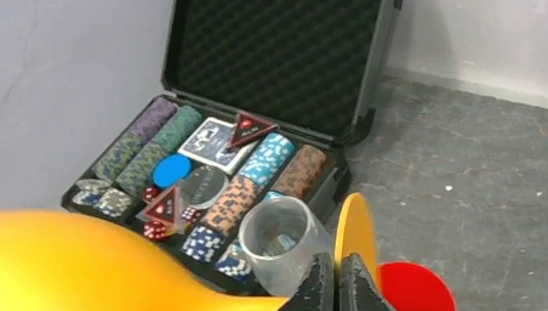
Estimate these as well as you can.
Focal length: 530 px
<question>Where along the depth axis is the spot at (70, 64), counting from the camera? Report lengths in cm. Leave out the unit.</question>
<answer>80.0</answer>
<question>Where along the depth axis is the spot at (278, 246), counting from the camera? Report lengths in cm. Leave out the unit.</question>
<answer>44.0</answer>
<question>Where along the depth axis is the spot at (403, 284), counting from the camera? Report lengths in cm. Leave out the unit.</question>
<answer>36.8</answer>
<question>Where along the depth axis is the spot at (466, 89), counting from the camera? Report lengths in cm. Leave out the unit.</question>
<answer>66.8</answer>
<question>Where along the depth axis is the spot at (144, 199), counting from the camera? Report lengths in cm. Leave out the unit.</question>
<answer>66.0</answer>
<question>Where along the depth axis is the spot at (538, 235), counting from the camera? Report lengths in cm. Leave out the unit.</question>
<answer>50.3</answer>
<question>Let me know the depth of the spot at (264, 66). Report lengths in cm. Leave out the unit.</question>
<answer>69.1</answer>
